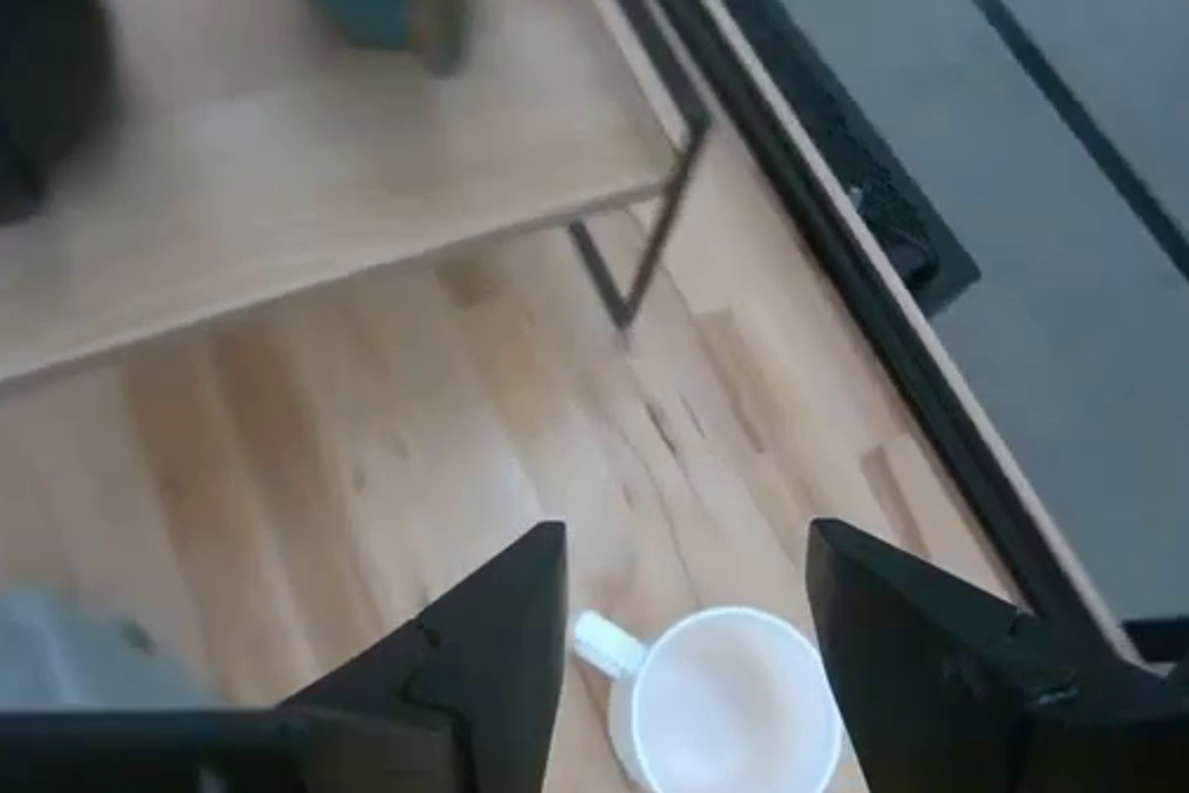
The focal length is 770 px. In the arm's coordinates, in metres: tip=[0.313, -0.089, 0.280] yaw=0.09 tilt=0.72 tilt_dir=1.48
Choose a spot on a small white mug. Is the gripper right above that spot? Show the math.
Small white mug: at (731, 716)
Where the gripper would land: (544, 649)
Offset right in the picture ≈ 0.083 m
Offset up in the picture ≈ -0.031 m
Picture right, in the arm's axes = (cos(yaw), sin(yaw)) = (cos(0.09), sin(0.09)) = (0.996, 0.090)
Picture up, in the arm's axes = (-sin(yaw), cos(yaw)) = (-0.090, 0.996)
Move = offset right × picture right + offset up × picture up = 0.083 × (0.996, 0.090) + (-0.031) × (-0.090, 0.996) = (0.085, -0.023) m
Target = tip + move = (0.313, -0.089) + (0.085, -0.023) = (0.398, -0.112) m
Distance to move = √(0.085² + (-0.023)²) = 0.088 m
Lined up (within 0.02 m)? 0.088 ≥ 0.02, so no
